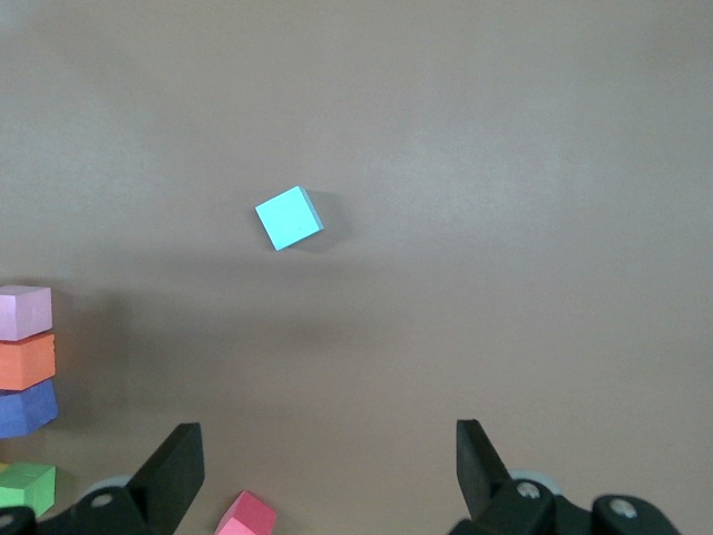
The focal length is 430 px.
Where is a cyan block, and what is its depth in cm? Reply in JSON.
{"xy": [292, 219], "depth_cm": 51.8}
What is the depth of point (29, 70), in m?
0.572
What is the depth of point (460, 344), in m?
0.591
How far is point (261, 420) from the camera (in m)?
0.616
